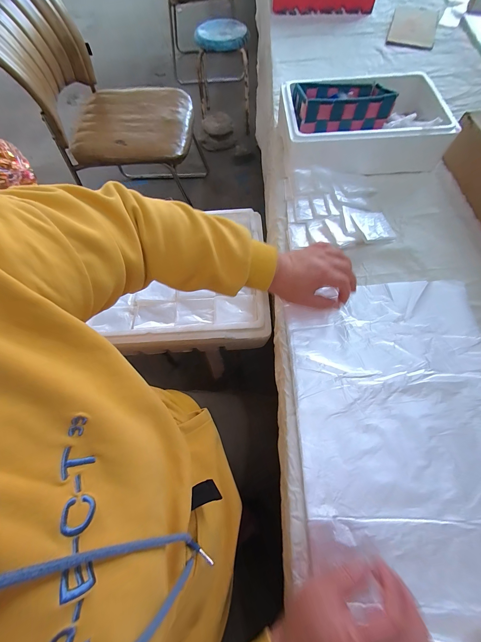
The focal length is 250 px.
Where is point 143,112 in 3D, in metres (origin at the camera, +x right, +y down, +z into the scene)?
(-0.371, -0.798, 0.960)

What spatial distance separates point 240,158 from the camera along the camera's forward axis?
1.37 meters

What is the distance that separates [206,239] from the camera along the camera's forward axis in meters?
0.31

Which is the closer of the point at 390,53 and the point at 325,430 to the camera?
the point at 325,430

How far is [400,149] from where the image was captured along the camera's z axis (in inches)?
18.98

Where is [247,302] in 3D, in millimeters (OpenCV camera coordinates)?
(14, -39, 532)

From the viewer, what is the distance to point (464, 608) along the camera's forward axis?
285mm

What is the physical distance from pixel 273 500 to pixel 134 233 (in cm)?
58.5

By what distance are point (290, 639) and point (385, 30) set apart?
131.7 cm

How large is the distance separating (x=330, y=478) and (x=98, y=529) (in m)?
0.29

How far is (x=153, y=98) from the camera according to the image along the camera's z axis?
97.2cm

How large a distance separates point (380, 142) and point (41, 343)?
61.1cm

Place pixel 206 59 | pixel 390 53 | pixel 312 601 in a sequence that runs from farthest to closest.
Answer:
pixel 206 59
pixel 390 53
pixel 312 601

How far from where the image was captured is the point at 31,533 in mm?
138

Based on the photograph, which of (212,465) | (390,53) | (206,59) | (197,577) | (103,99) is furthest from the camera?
(206,59)

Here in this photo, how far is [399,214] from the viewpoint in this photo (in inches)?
19.53

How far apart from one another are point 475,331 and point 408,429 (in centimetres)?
20.0

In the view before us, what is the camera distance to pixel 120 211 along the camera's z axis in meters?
0.27

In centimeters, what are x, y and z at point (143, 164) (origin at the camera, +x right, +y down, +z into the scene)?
(-36.3, -58.3, 93.6)

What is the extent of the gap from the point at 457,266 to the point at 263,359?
66.6 centimetres

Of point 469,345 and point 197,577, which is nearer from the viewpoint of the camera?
point 197,577

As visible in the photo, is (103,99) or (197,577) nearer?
(197,577)

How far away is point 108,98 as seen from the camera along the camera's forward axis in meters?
0.99
